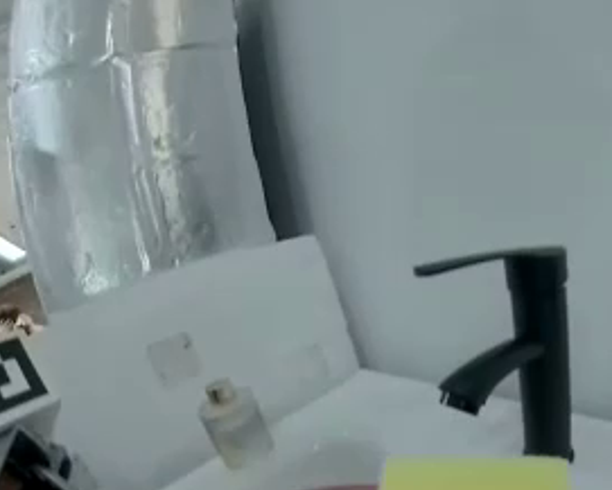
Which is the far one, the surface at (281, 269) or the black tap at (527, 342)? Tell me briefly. The surface at (281, 269) lies farther out.
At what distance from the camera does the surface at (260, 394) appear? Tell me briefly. Depth: 0.486 meters.
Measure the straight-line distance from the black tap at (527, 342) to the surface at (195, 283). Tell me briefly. Best guess: 0.431 meters.
